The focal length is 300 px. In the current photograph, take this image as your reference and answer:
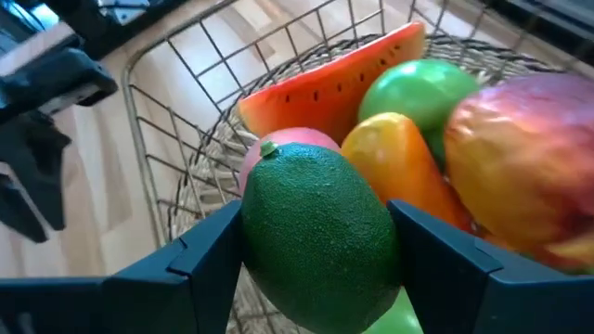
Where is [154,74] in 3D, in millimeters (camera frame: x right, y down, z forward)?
(-191, -125, 401)

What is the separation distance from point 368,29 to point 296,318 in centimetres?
32.3

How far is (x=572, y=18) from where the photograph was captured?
256mm

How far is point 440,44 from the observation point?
0.29 meters

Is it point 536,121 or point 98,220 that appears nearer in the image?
point 536,121

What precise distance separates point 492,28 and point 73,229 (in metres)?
0.48

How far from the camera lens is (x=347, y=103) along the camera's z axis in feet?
0.73

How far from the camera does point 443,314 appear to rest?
7.4 cm

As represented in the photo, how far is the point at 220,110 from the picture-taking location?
32.9 centimetres

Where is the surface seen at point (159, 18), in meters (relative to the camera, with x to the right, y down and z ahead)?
(-0.210, -0.229, 0.456)

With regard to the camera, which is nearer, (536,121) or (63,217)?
(536,121)

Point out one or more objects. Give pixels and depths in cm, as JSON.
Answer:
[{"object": "dark green avocado", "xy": [320, 237], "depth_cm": 8.3}, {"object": "red watermelon slice", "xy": [325, 79], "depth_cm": 21.6}, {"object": "green apple", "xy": [422, 88], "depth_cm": 18.5}, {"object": "red-yellow fruit", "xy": [528, 159], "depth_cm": 12.3}]

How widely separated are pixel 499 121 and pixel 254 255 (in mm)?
123

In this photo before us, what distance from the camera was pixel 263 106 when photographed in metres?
0.22

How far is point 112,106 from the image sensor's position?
1.300 feet

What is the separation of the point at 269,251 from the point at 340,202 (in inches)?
0.96

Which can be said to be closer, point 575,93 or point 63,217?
point 575,93

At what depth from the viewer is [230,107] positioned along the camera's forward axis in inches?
12.85
